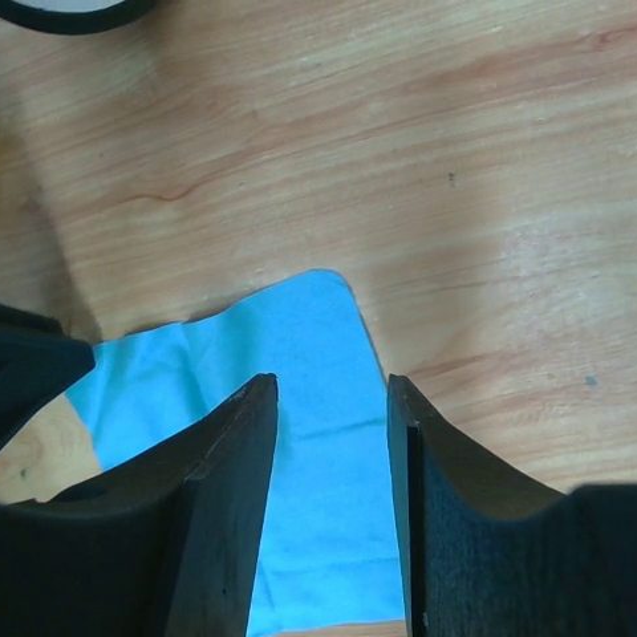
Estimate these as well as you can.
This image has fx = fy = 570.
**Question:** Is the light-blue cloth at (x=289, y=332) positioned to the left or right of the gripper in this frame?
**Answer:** Left, as far as I can tell.

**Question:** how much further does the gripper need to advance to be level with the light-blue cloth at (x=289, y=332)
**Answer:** Roughly 0.047m ahead of the tips.

